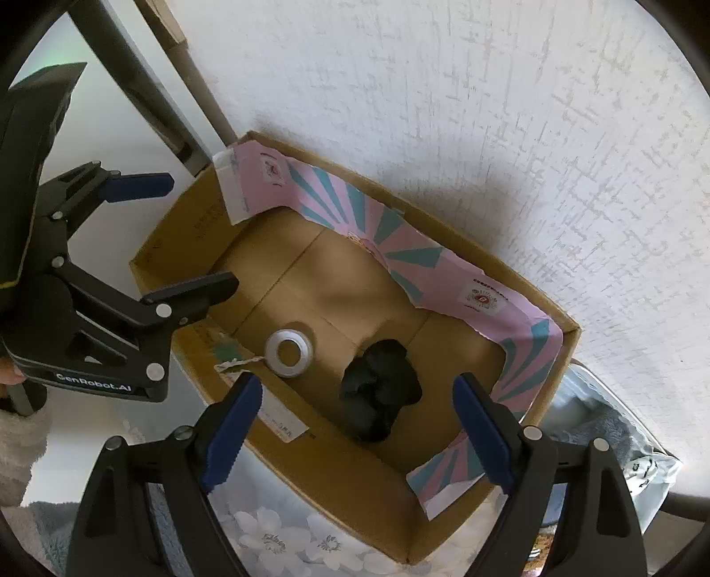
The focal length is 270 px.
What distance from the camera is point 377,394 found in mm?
197

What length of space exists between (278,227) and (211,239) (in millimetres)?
77

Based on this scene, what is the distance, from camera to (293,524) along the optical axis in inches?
7.56

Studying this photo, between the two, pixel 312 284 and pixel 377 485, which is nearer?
pixel 377 485

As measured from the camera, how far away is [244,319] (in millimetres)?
257

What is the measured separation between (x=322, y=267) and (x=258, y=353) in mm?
102

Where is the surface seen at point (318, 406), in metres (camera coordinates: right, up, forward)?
(-0.029, -0.093, 0.221)

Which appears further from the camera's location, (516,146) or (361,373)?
(361,373)

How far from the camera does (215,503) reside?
0.683 ft

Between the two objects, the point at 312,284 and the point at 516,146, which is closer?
the point at 516,146

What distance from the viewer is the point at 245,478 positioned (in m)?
0.21

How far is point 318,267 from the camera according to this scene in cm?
25.9

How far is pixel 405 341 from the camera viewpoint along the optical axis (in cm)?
22.4

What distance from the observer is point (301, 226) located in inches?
10.92

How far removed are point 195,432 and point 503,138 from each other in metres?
0.14

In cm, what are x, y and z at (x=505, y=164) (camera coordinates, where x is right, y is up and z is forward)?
(6.1, 5.4, 8.7)

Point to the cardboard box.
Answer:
(337, 480)

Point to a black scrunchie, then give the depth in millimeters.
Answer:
[379,390], 198 millimeters
